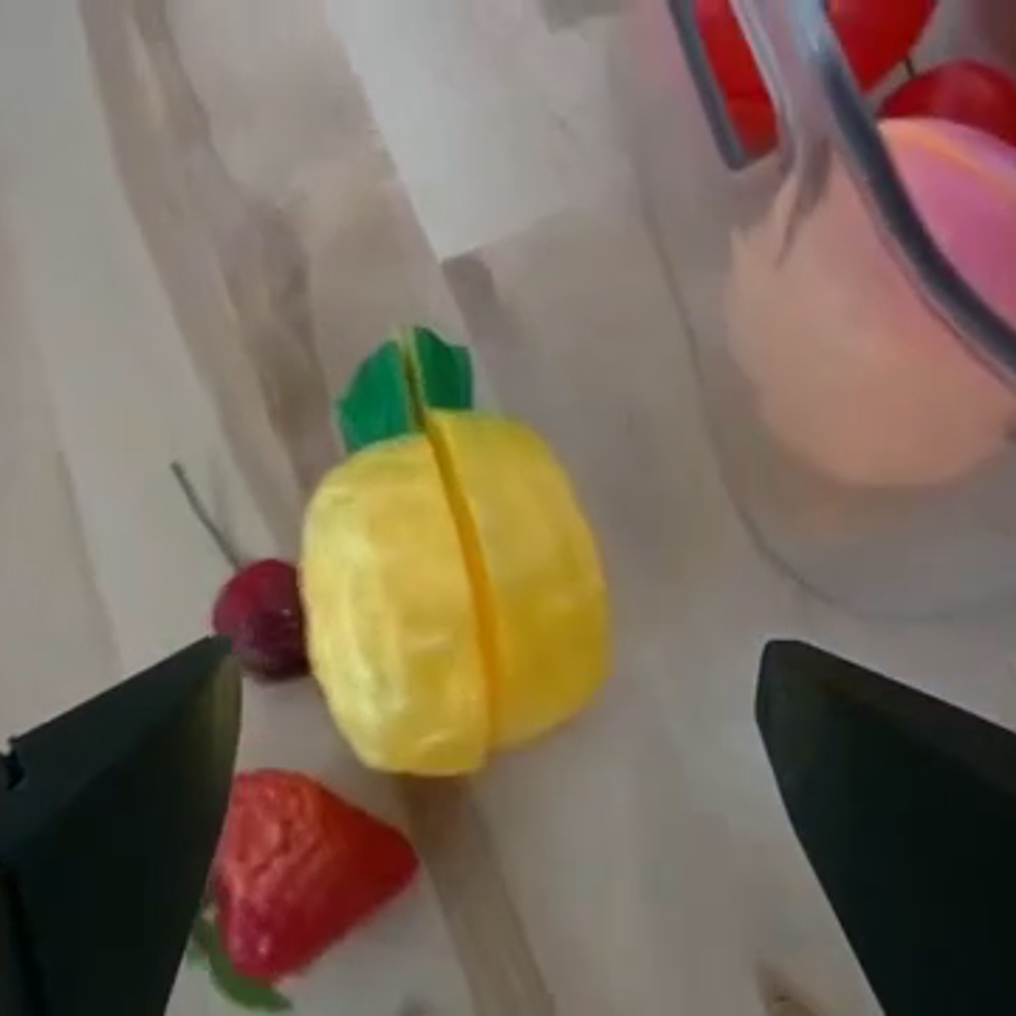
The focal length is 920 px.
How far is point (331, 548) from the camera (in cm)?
13.8
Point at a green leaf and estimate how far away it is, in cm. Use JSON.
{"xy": [407, 388], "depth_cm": 15.7}
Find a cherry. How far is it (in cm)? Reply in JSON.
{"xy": [263, 619], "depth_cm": 15.8}
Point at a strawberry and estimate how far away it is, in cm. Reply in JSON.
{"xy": [303, 873], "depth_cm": 13.9}
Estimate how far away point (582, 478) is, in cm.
17.5
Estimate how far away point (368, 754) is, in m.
0.14
